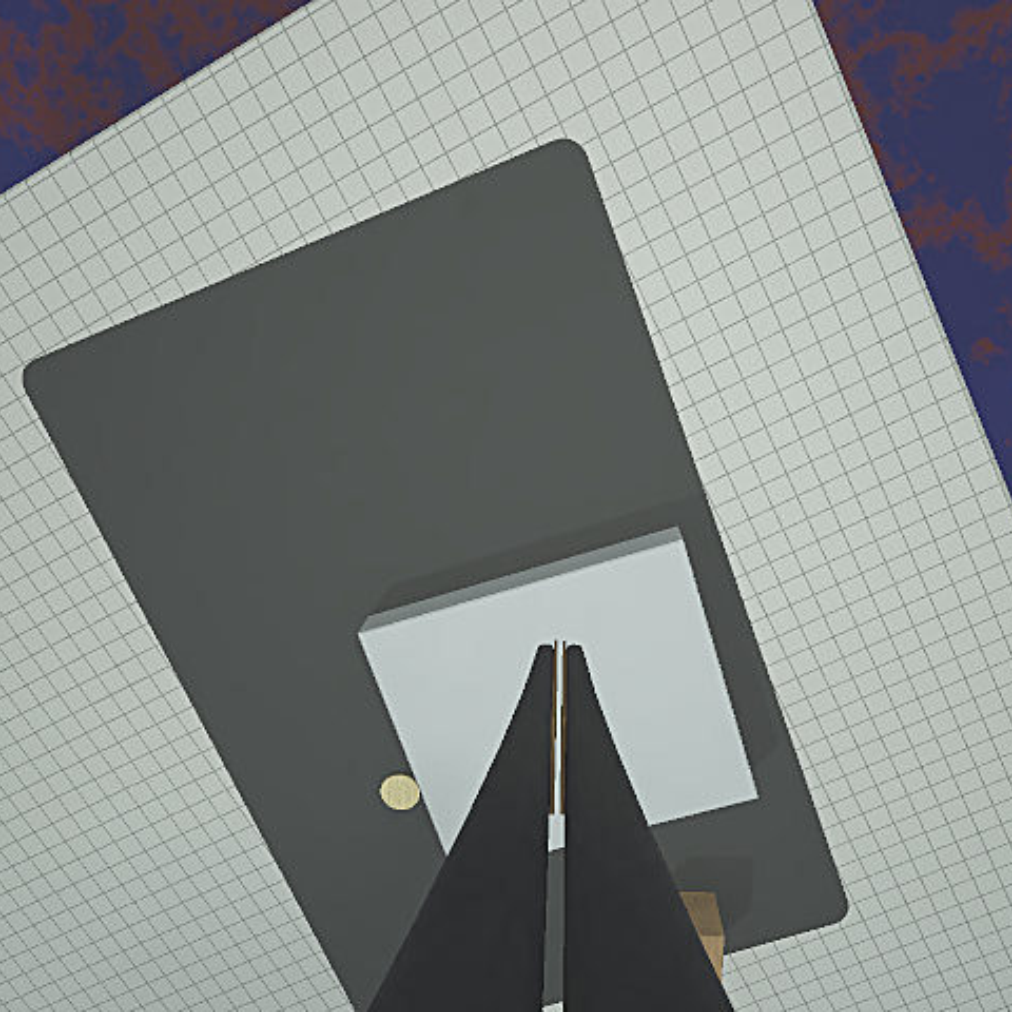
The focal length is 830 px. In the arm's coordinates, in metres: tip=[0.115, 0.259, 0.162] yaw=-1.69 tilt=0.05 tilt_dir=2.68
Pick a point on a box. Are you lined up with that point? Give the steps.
Box: pixel (633, 658)
Spot straight below the gripper: (572, 444)
Offset right in the image ≈ 0.027 m
Offset up in the image ≈ -0.086 m
Image right, in the arm's axes = (cos(yaw), sin(yaw)) = (cos(-1.69), sin(-1.69)) = (-0.119, -0.993)
Image up, in the arm's axes = (-sin(yaw), cos(yaw)) = (0.993, -0.119)
Move = offset right × image right + offset up × image up = 0.027 × (-0.119, -0.993) + (-0.086) × (0.993, -0.119) = (-0.089, -0.017) m
Target = tip + move = (0.115, 0.259) + (-0.089, -0.017) = (0.026, 0.242) m
Length of the move = √((-0.089)² + (-0.017)²) = 0.091 m
Lined up (within 0.02 m)? 0.091 ≥ 0.02, so no
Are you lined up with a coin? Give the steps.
Coin: pixel (401, 791)
Spot straight below the gripper: (572, 444)
Offset right in the image ≈ -0.077 m
Offset up in the image ≈ -0.166 m
Image right, in the arm's axes = (cos(yaw), sin(yaw)) = (cos(-1.69), sin(-1.69)) = (-0.119, -0.993)
Image up, in the arm's axes = (-sin(yaw), cos(yaw)) = (0.993, -0.119)
Move = offset right × image right + offset up × image up = -0.077 × (-0.119, -0.993) + (-0.166) × (0.993, -0.119) = (-0.156, 0.096) m
Target = tip + move = (0.115, 0.259) + (-0.156, 0.096) = (-0.041, 0.355) m
Length of the move = √((-0.156)² + 0.096²) = 0.183 m
Lined up (within 0.02 m)? 0.183 ≥ 0.02, so no
